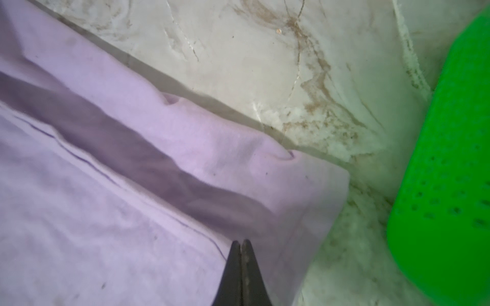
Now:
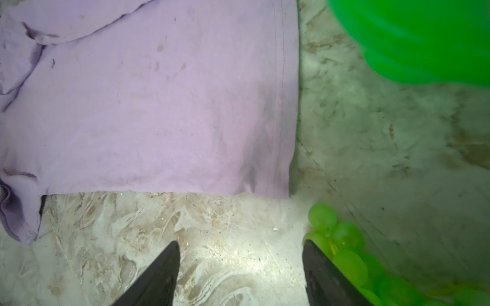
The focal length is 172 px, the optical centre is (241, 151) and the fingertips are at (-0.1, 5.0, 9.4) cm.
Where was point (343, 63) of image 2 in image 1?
[366, 218]
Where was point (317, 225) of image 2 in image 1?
out of view
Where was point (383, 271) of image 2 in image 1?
out of view
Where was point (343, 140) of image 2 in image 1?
[335, 291]
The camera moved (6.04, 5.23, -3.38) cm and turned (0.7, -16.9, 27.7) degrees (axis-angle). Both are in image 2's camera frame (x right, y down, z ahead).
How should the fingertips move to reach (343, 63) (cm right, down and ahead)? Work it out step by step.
Same point in image 1: (366, 218)
Lens distortion: small
Without the rotation = (366, 218) rotated by (-0.7, 16.9, -27.7) degrees = (496, 140)
Parallax in x = 496 - 343 = 153 px
Pixels from centre = 496 - 241 = 255 px
Depth = (focal length · move right - pixels from centre · move ahead) / parallax = (172 · 6.04 - 255 · (-3.38)) / 153 = (1038.88 - (-861.9)) / 153 = 1900.78 / 153 = 12.4 cm
Right of the camera ≈ 7.4 cm
Down from the camera ≈ -5.9 cm
Offset = (right, down, depth) - fingertips = (7.4, -5.9, 12.4) - (-0.1, 5.0, 9.4) = (7.5, -10.9, 3.0) cm
Is that point where the fingertips would close? no
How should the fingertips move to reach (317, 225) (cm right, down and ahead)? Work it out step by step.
Same point in image 1: out of view, so can't triangulate
Estimated depth ≈ 11.9 cm
Right of the camera ≈ 5.3 cm
Down from the camera ≈ 4.8 cm
Offset = (right, down, depth) - fingertips = (5.3, 4.8, 11.9) - (-0.1, 5.0, 9.4) = (5.4, -0.2, 2.5) cm
Is that point where the fingertips would close? no
